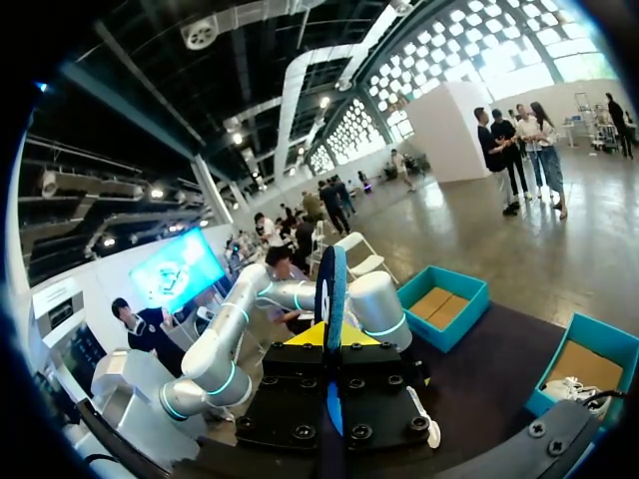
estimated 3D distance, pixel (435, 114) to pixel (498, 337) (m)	5.9
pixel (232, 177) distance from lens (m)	7.2
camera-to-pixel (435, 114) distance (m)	4.4
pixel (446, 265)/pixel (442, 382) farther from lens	pixel (446, 265)
